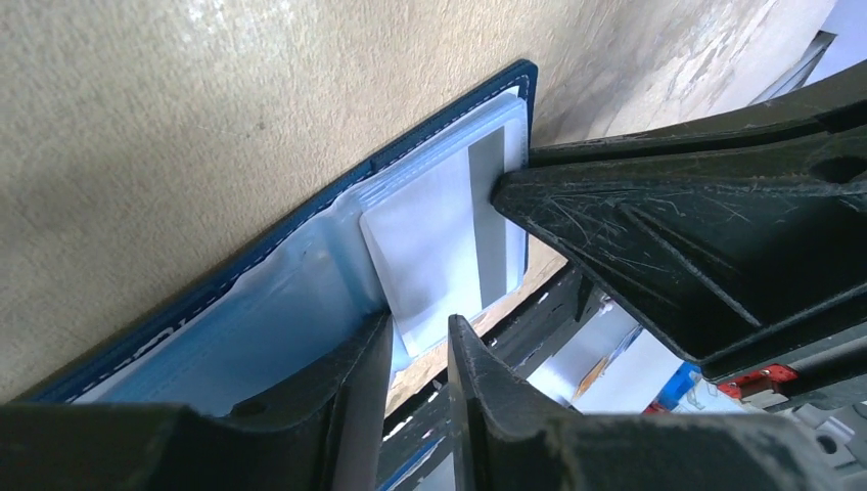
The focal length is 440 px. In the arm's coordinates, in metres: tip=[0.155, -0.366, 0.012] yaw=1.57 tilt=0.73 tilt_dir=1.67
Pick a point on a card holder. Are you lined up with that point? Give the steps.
Card holder: at (269, 314)
Where the gripper would land if it went straight down: (410, 315)
Offset right in the picture ≈ -0.042 m
Offset up in the picture ≈ 0.035 m
Picture right, in the arm's axes = (cos(yaw), sin(yaw)) = (cos(1.57), sin(1.57)) = (0.001, 1.000)
Picture up, in the arm's axes = (-sin(yaw), cos(yaw)) = (-1.000, 0.001)
Move = offset right × picture right + offset up × picture up = -0.042 × (0.001, 1.000) + 0.035 × (-1.000, 0.001) = (-0.035, -0.042) m
Target = tip + move = (0.155, -0.366) + (-0.035, -0.042) = (0.120, -0.408) m
Distance to move = √((-0.035)² + (-0.042)²) = 0.055 m
Lined up (within 0.02 m)? 0.055 ≥ 0.02, so no
